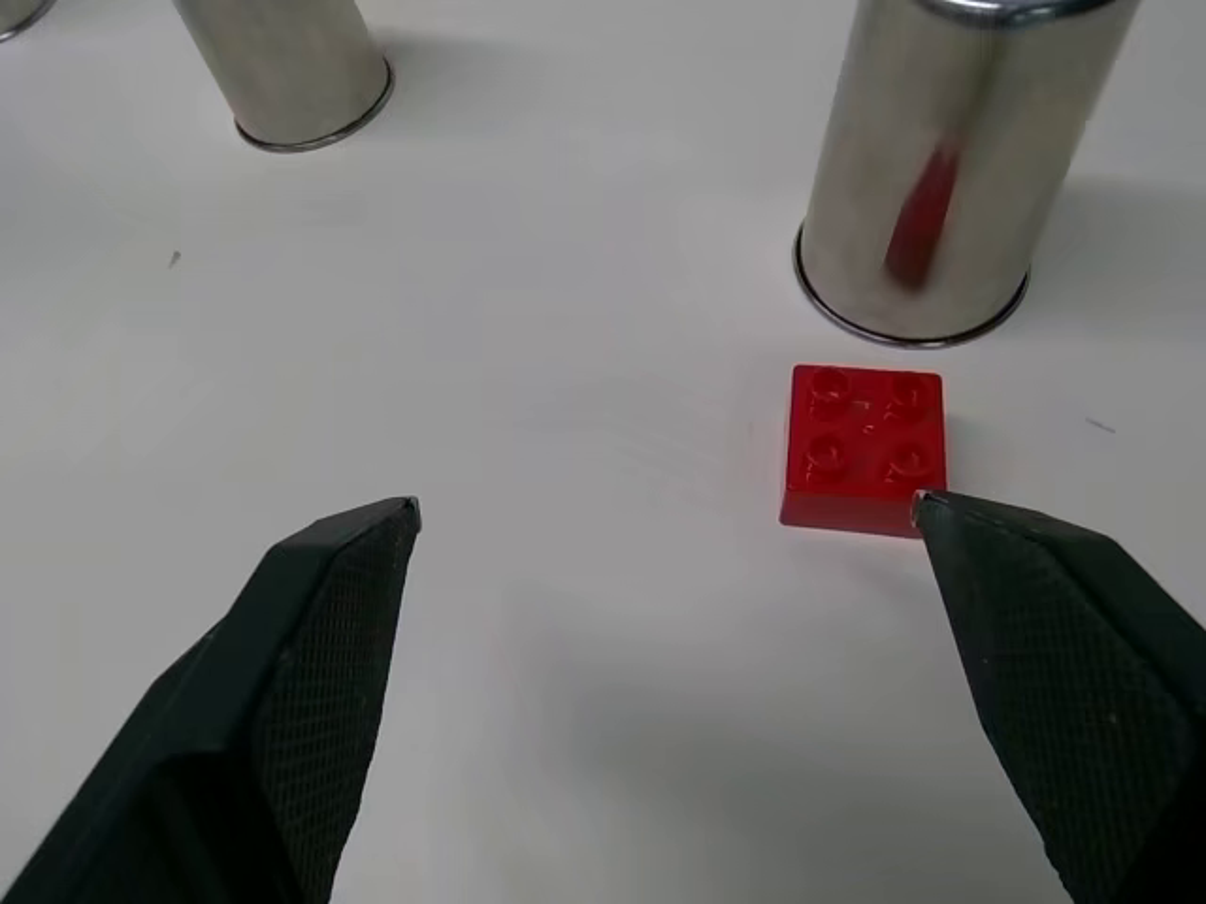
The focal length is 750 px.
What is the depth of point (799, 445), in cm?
15.8
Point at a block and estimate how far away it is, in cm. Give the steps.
Position in the image: (865, 447)
Endpoints: (860, 532), (874, 369)
Apparent span = √((874 - 860)² + (532 - 369)²) = 164 px
Actual span ≈ 3.6 cm
Depth = focal length × actual span / apparent span = 750 × 3.6 / 164 = 16.5 cm
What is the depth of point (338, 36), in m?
0.241
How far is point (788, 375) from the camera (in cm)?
19.3
